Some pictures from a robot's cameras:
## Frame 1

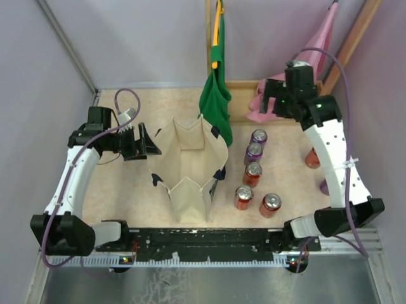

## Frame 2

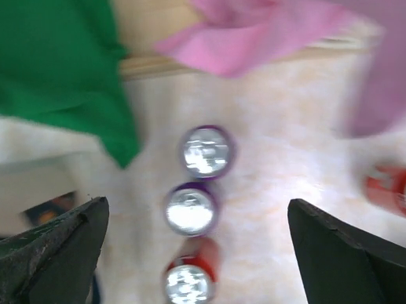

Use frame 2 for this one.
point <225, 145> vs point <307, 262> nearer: Point <307, 262>.
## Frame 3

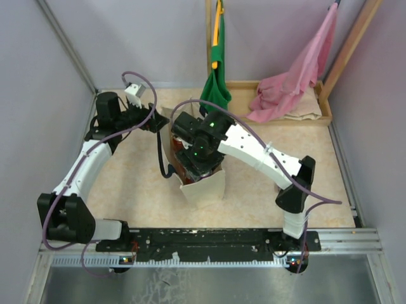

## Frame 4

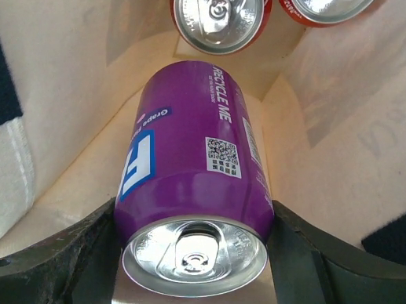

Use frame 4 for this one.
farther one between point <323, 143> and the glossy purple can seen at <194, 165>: Point <323, 143>.
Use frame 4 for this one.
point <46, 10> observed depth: 4.5 in.
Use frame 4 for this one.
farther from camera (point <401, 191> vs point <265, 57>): Point <265, 57>.
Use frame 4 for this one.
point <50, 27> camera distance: 4.7 in.
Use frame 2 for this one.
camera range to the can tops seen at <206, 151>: 13.5 in.
